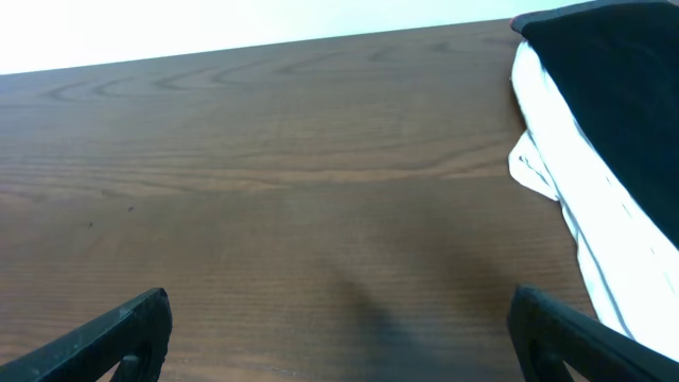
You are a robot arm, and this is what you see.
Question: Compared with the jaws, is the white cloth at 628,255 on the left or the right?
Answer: Horizontally, the white cloth at 628,255 is offset from the gripper to the right.

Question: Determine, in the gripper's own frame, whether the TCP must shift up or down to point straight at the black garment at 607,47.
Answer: For pointing at the black garment at 607,47, the required vertical shift in the gripper's own frame is up.

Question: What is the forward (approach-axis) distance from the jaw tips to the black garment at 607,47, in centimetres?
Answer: The black garment at 607,47 lies ahead of the gripper tips, along the gripper axis, by 31.6 centimetres.

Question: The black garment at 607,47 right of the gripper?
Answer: Yes.

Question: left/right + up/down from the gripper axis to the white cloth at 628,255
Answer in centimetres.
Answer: In the tool frame, pointing the fingers straight at the white cloth at 628,255 calls for a shift of 19.0 centimetres to the right and 6.0 centimetres down.

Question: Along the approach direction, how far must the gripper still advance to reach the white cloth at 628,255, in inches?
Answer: In the gripper's forward direction, the gap from the tips to the white cloth at 628,255 measures 4.5 inches.

